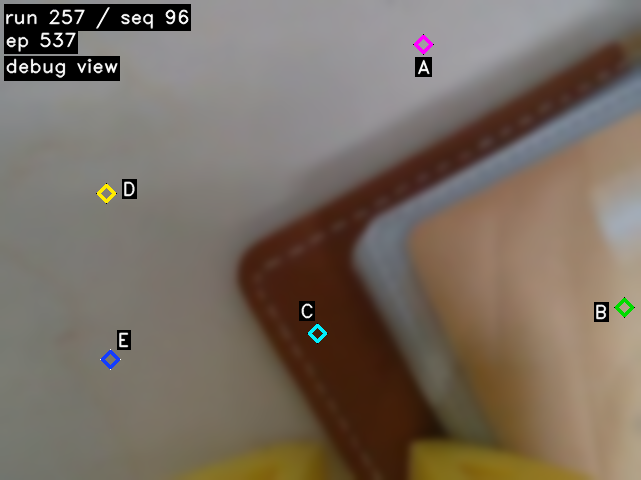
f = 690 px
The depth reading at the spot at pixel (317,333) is 0.082 meters.
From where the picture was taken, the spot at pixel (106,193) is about 0.079 meters away.
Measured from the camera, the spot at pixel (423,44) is 0.080 meters away.
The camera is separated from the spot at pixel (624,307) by 0.078 meters.
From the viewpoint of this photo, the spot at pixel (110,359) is 0.082 meters away.
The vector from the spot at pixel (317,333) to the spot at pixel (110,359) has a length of 0.025 meters.
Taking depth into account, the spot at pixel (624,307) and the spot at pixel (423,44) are 0.039 meters apart.
